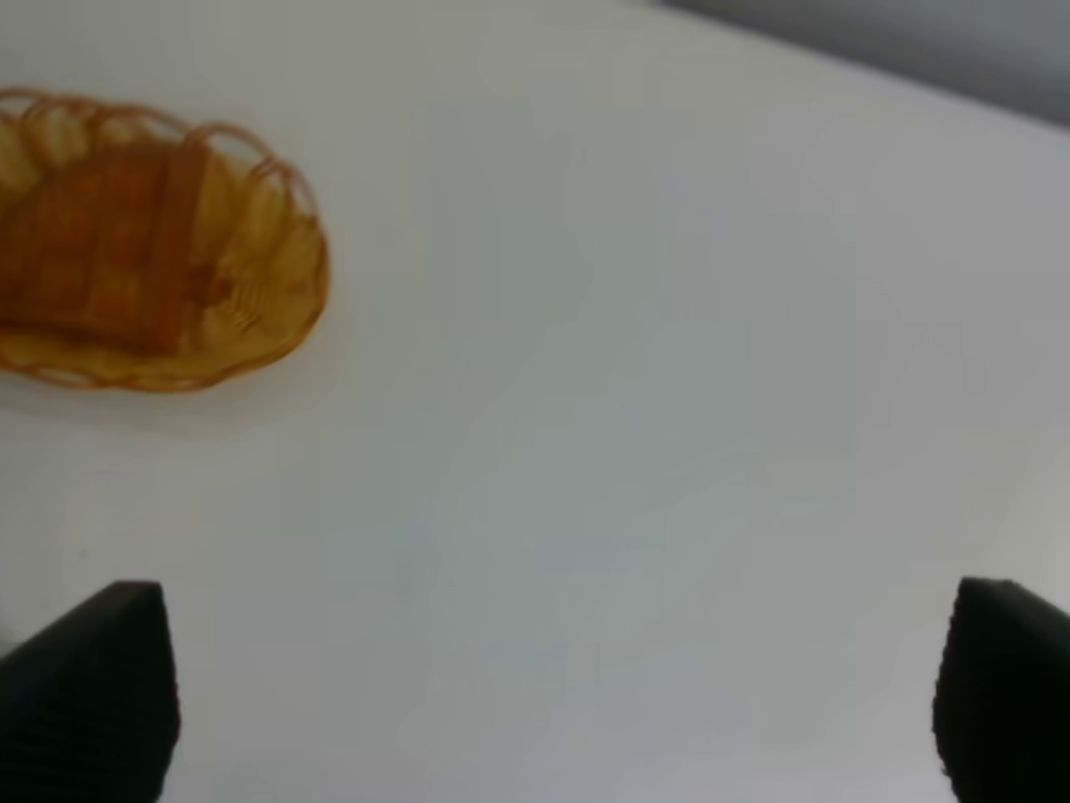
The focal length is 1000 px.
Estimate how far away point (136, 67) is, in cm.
42.3
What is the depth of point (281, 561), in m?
0.402
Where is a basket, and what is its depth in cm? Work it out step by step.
Position in the image: (276, 266)
Opposite edges: (164, 114), (164, 390)
Size in the image = 390 - 114 = 276 px
Real size ≈ 11.0 cm
Distance = focal length * real size / size in the image = 1000 * 11.0 / 276 = 39.9 cm
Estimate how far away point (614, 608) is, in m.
0.417
